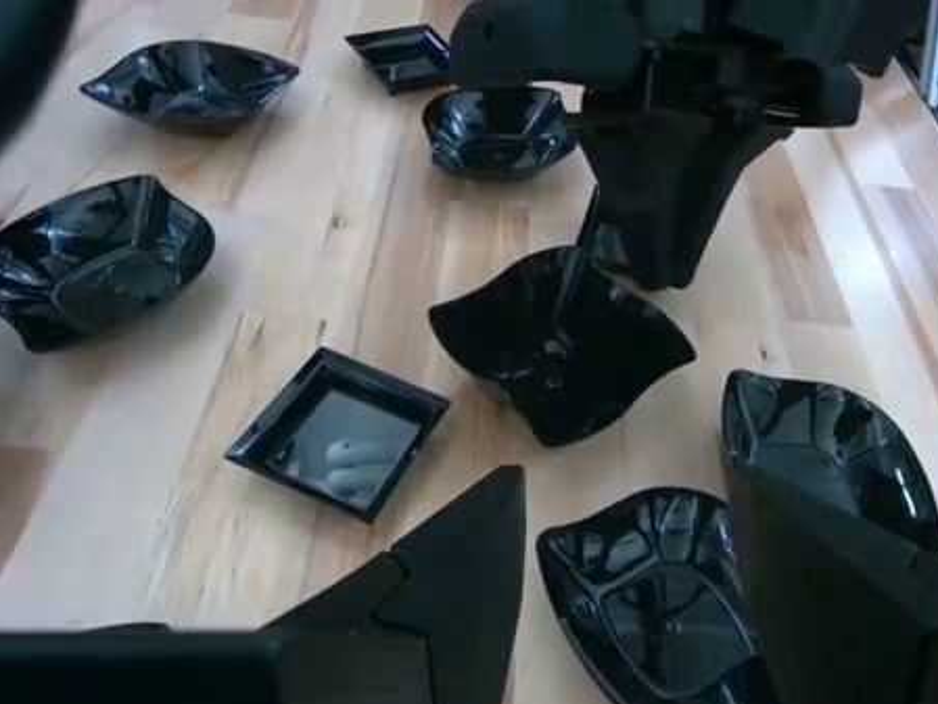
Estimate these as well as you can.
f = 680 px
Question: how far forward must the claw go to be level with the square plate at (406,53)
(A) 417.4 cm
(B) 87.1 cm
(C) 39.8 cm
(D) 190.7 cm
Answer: (C) 39.8 cm

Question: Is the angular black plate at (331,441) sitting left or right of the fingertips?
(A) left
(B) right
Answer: (A) left

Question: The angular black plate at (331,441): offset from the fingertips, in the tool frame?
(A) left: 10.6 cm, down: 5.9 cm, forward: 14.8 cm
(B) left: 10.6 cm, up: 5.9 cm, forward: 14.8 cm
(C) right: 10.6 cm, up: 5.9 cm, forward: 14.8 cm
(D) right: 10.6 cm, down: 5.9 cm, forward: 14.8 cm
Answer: (A) left: 10.6 cm, down: 5.9 cm, forward: 14.8 cm

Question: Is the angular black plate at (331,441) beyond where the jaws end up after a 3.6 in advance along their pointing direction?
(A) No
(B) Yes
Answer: (B) Yes

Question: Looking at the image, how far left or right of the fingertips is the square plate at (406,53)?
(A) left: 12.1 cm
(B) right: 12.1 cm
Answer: (A) left: 12.1 cm

